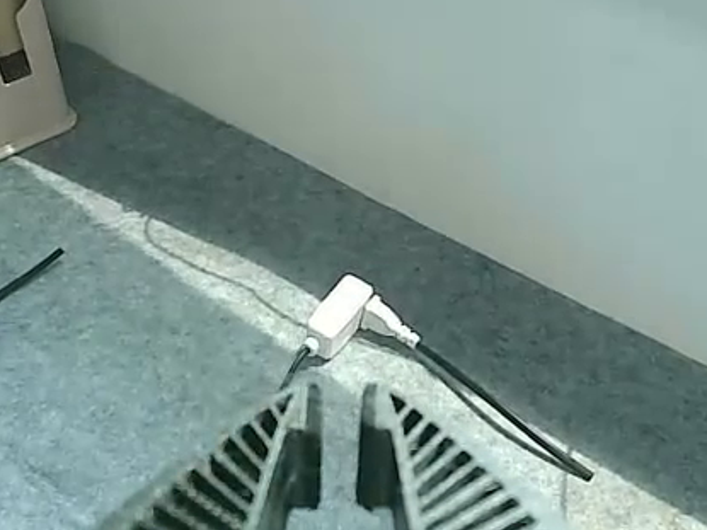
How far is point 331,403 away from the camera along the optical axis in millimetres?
451

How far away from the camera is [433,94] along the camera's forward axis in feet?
1.582

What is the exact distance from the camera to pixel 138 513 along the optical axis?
0.312 ft

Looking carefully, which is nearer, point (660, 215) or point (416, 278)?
point (660, 215)

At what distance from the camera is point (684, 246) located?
43.8 centimetres

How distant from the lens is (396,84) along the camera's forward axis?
49.7 cm

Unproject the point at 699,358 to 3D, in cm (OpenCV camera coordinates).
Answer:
(21.8, 5.9, 47.8)

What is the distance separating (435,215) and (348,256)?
0.230ft

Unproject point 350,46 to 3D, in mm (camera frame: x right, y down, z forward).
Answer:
(-2, -142, 502)

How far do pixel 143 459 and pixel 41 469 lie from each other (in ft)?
0.172

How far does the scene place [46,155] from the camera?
0.593 m

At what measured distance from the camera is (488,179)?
0.497m

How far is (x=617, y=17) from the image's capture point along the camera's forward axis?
37.7 centimetres

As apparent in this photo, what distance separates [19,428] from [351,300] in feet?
0.652

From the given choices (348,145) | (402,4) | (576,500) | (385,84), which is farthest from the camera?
(348,145)

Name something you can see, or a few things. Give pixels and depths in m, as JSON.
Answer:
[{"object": "wall", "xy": [501, 111], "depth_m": 0.458}, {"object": "white two-prong plug", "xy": [343, 316], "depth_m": 0.463}]

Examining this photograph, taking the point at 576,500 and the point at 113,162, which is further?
the point at 113,162

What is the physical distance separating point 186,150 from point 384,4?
215mm
